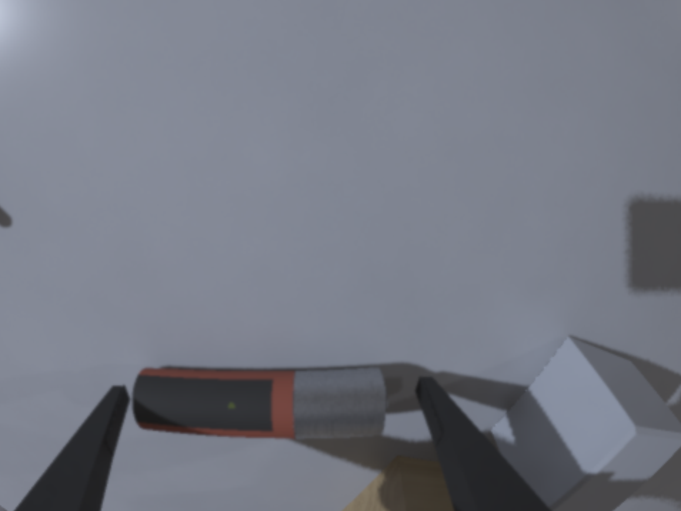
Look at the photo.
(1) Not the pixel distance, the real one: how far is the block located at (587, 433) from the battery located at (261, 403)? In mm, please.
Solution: Somewhere around 86 mm.
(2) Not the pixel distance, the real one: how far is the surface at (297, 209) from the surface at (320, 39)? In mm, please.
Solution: Somewhere around 37 mm.
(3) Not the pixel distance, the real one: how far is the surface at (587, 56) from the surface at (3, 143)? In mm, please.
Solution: Somewhere around 149 mm.
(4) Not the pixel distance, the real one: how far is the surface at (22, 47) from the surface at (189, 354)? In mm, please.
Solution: Somewhere around 93 mm.
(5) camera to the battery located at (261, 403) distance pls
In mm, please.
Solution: I'd estimate 91 mm.
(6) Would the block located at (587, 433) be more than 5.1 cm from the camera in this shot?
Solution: yep
